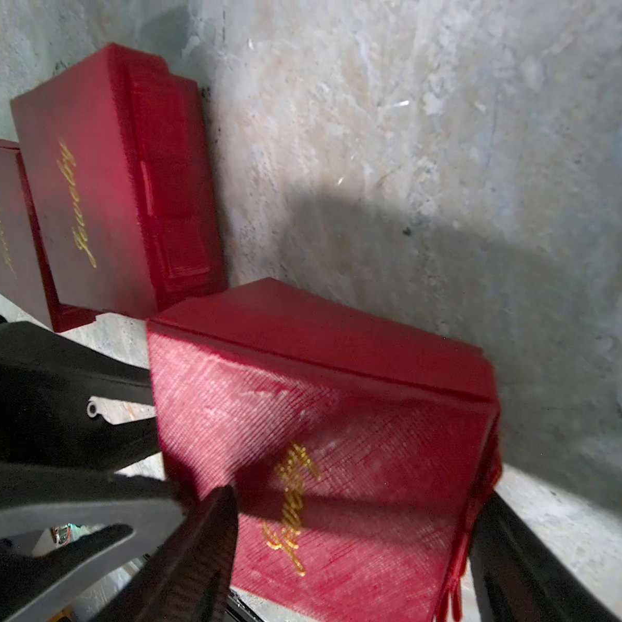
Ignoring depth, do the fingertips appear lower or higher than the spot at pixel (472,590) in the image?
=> Higher
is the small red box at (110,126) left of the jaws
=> Yes
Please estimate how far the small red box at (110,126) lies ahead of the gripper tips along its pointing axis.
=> 0.066 metres
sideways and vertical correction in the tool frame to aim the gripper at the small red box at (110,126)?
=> 0.078 metres left, 0.086 metres up
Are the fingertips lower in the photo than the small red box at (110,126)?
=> Yes
